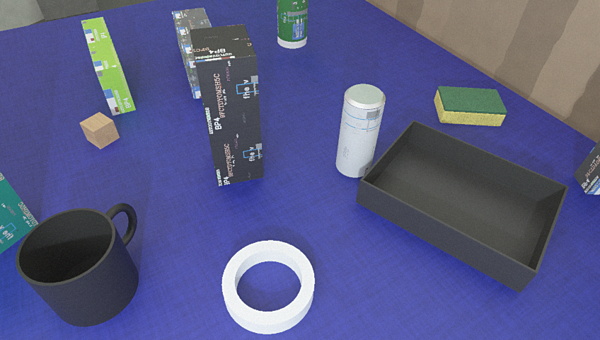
the sponge at column 469, row 106 depth (from camera) (cm): 67
range to point column 526, row 273 (cm): 45
Distance (point column 526, row 273, the sponge at column 469, row 106) (cm): 32
distance from camera to the block at column 100, row 130 (cm): 61
distance point column 182, row 20 to the mug at column 74, row 254 (cm): 49
depth of the mug at column 74, row 254 (cm): 47
point column 182, row 20 rearward offset from point column 70, row 290 (cm): 39
depth to point column 397, row 163 (cm): 62
